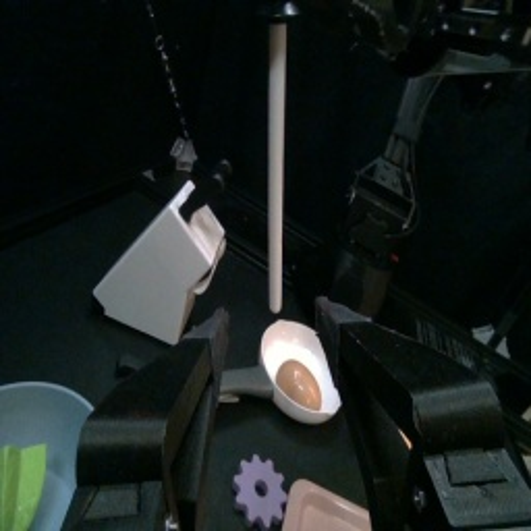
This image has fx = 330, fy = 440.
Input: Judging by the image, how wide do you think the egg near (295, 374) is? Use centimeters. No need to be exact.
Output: 4
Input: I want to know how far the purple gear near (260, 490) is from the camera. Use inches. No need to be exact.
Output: 13
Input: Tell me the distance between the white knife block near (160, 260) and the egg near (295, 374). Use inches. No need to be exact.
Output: 8
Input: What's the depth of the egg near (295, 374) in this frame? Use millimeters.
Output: 411
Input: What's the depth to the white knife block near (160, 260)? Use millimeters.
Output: 382
